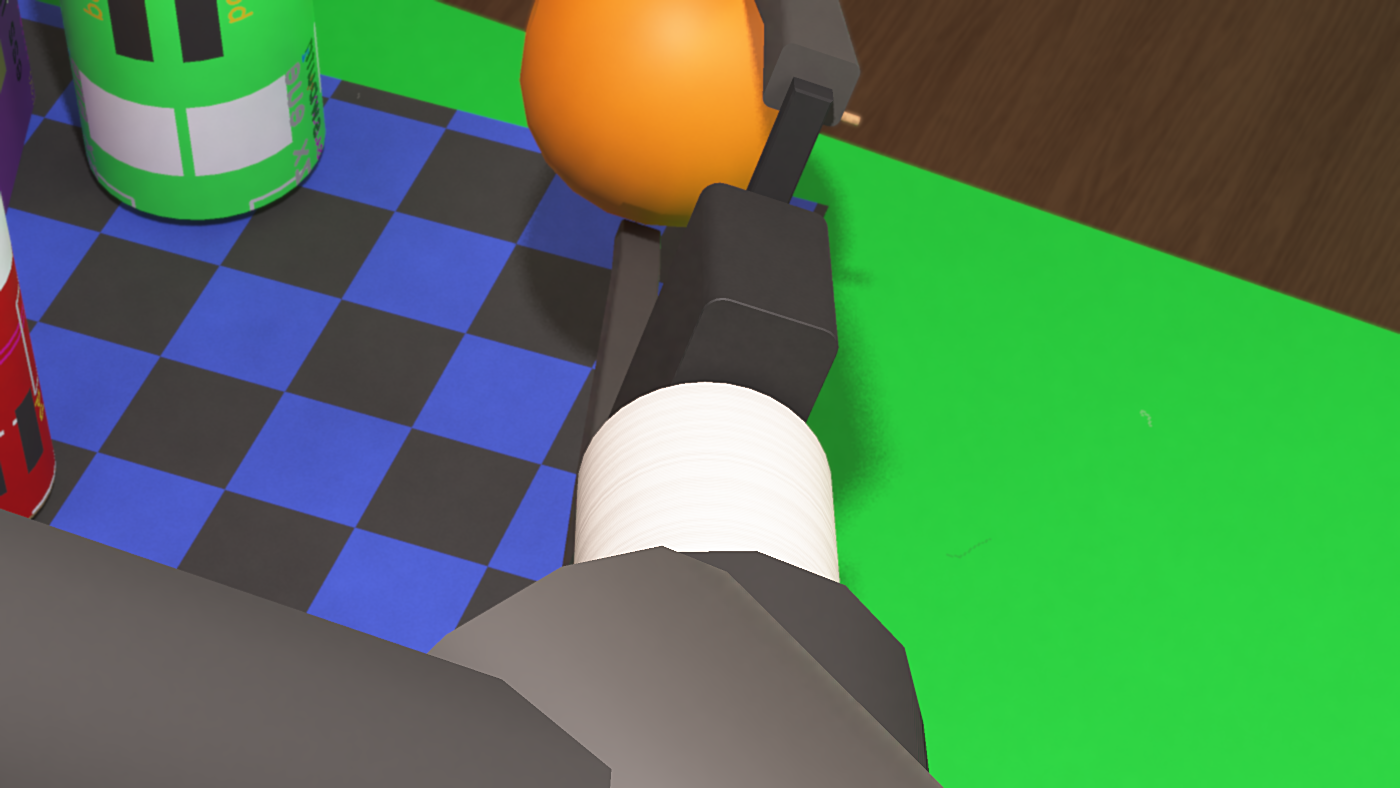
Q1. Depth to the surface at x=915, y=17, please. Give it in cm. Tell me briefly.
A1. The surface at x=915, y=17 appears at a camera distance of 206.4 cm.

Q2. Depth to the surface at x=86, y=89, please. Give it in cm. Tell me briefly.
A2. The surface at x=86, y=89 appears at a camera distance of 89.3 cm.

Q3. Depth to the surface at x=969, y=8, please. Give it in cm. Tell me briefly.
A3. The surface at x=969, y=8 appears at a camera distance of 207.1 cm.

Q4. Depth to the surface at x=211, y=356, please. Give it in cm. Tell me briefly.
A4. The surface at x=211, y=356 appears at a camera distance of 88.4 cm.

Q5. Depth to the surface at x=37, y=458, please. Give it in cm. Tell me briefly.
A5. The surface at x=37, y=458 appears at a camera distance of 83.0 cm.

